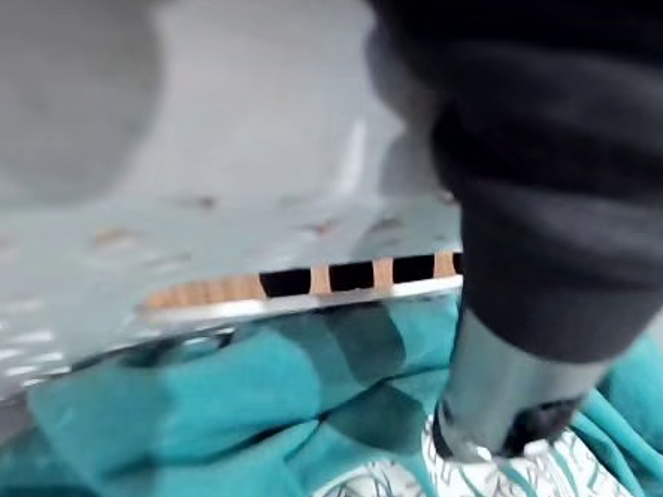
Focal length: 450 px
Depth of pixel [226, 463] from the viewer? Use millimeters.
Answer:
Approximately 114 mm.
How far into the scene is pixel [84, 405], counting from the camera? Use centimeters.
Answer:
Pixel [84, 405] sits about 11.5 cm away.
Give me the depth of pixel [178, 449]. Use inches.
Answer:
It's roughly 4.4 in from the lens.
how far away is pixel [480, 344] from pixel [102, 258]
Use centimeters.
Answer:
Estimated: 5.6 cm.
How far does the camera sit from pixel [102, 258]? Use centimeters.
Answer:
Pixel [102, 258] sits about 6.3 cm away.
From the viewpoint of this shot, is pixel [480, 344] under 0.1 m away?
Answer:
Yes
